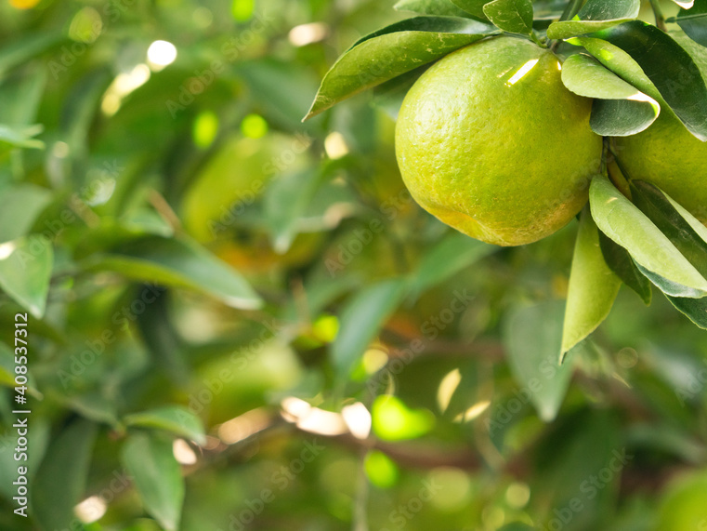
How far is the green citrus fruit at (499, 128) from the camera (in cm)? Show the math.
Opposite edges: (503, 35), (503, 246)
True size ≈ 6.2 cm
Apparent size = 246 - 35 = 211 px
Focal length ≈ 2200 px
Depth = focal length × true size / apparent size = 2200 × 6.2 / 211 = 64.6 cm
